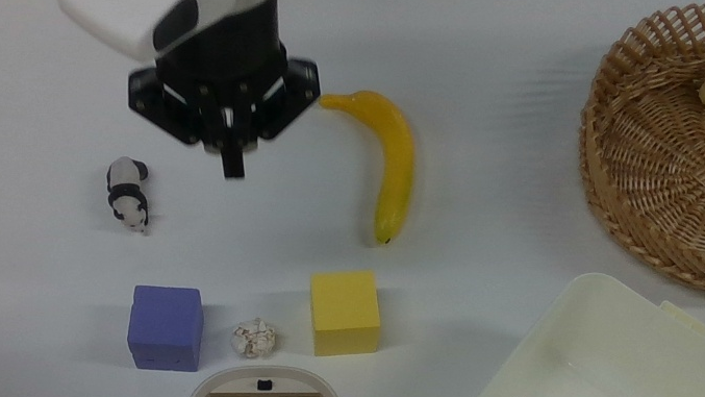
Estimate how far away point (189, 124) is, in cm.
63.0
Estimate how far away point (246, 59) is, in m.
0.548
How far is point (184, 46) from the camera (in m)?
0.536
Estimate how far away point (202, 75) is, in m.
0.552
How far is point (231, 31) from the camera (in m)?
0.525
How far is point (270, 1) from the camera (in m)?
0.531
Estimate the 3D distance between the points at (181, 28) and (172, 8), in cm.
1.6
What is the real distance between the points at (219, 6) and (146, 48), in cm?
4.8
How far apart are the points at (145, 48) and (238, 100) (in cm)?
12.8
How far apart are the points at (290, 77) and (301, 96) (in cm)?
1.4
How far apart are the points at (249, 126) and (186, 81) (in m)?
0.055
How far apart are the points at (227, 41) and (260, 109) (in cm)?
11.3
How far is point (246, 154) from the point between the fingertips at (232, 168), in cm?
2.6
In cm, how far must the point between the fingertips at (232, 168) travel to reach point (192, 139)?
5.8
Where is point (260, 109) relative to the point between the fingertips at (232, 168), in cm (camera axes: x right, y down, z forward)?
2.4, -3.3, -4.3
